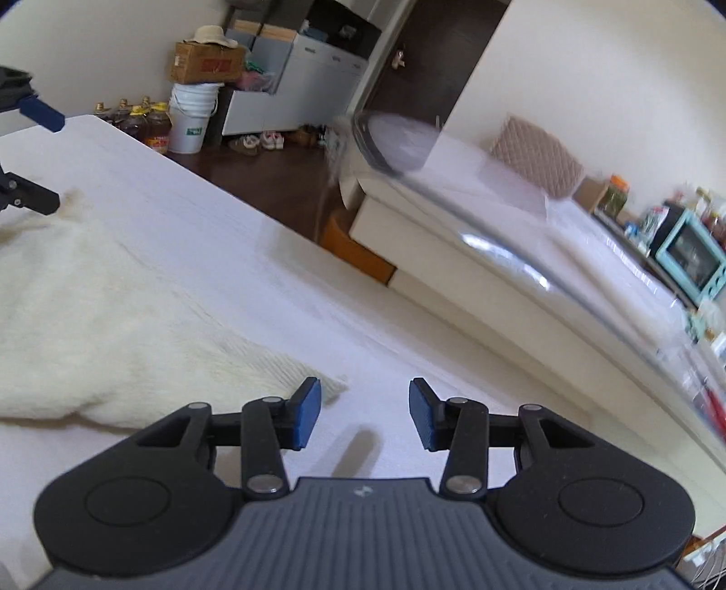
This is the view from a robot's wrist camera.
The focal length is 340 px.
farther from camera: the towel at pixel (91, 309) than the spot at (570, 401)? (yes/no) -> no
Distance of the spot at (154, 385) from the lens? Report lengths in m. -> roughly 0.128 metres
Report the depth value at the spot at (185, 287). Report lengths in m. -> roughly 0.198 metres
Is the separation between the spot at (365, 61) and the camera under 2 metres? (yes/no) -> no
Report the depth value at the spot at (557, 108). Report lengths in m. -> roughly 1.195 metres
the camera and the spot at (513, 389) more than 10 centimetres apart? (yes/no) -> yes
